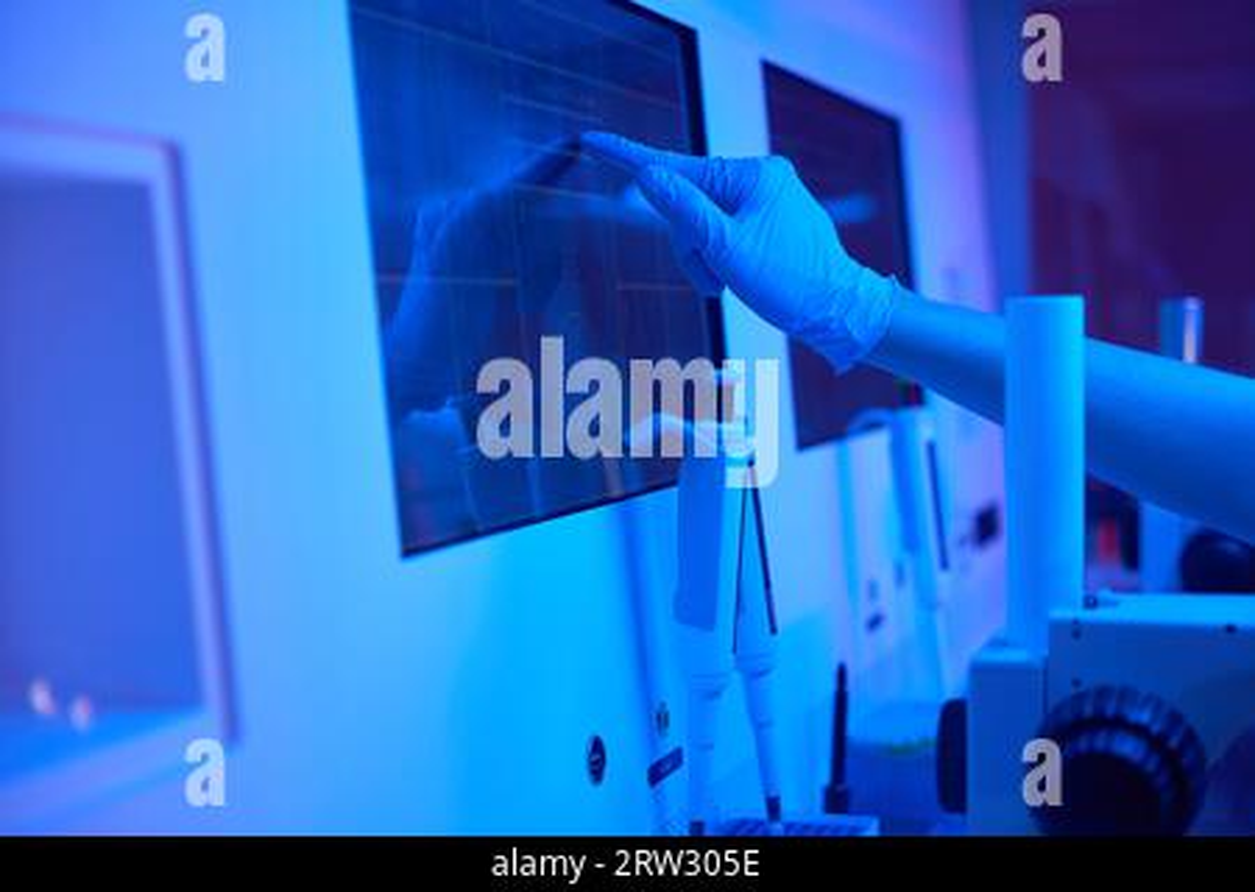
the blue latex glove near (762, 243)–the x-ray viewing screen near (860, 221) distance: 1.4ft
